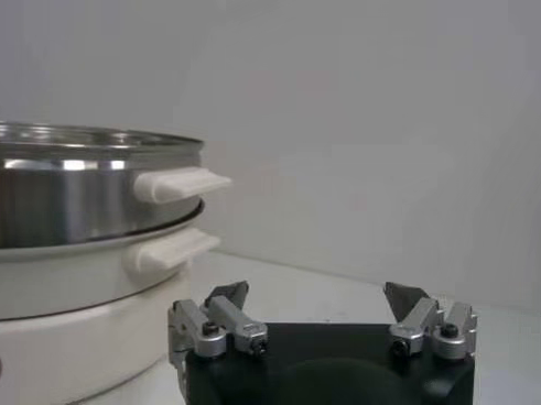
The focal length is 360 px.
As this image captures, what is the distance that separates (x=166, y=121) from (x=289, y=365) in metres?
0.629

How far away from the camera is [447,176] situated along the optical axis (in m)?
0.522

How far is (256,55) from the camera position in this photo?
1.993ft

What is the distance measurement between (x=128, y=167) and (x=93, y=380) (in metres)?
0.180

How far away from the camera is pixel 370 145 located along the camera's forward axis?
557 millimetres

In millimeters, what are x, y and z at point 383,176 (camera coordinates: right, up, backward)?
(180, 41, -557)

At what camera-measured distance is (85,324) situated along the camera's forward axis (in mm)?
295

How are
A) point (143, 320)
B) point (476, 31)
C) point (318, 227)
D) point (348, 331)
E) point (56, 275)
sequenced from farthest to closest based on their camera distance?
point (318, 227) → point (476, 31) → point (143, 320) → point (56, 275) → point (348, 331)

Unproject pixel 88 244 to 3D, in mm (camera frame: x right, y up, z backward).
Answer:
(-134, -32, -279)

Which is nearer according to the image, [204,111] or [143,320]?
[143,320]

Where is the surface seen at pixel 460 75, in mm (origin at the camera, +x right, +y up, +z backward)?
(272, 182, -494)

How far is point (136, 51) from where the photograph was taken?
694 mm

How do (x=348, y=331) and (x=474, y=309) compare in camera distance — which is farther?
(x=474, y=309)

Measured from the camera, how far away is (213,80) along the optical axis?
2.114ft

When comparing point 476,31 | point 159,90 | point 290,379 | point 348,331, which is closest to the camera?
point 290,379

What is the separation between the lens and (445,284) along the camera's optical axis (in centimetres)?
55.1

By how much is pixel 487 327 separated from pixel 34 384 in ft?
1.683

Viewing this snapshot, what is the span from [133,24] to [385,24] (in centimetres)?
45.7

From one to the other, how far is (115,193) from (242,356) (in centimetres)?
19.4

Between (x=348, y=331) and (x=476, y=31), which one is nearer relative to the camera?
(x=348, y=331)

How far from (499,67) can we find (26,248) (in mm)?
574

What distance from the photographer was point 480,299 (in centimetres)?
53.5

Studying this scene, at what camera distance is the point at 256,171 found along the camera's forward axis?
0.638m
